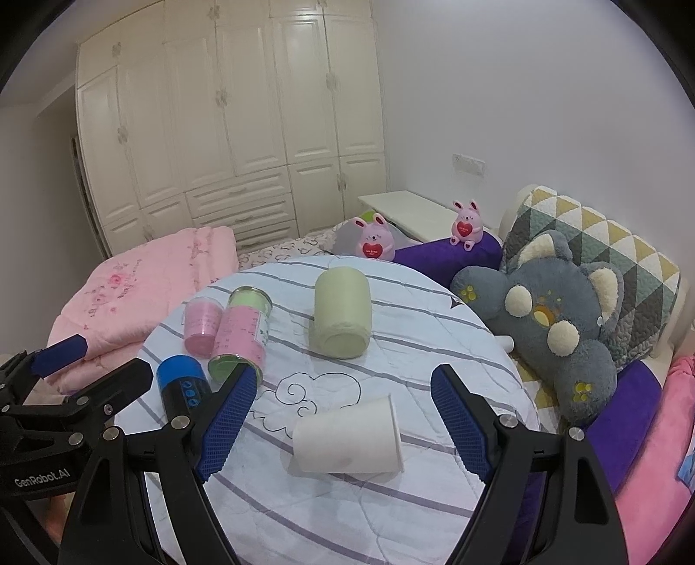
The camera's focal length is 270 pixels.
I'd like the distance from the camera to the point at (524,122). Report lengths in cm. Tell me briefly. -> I'd estimate 73.8 centimeters.
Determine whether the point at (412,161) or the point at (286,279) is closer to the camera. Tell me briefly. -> The nearer one is the point at (286,279).
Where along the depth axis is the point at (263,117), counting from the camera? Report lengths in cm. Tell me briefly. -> It's about 150.9 centimeters away.
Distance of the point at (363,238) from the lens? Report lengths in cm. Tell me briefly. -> The point at (363,238) sits about 73.3 centimeters away.
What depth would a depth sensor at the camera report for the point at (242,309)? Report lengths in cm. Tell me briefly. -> 32.3 centimeters from the camera.
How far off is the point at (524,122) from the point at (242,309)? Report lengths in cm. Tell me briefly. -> My estimate is 122.2 centimeters.
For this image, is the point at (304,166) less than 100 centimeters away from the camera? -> no
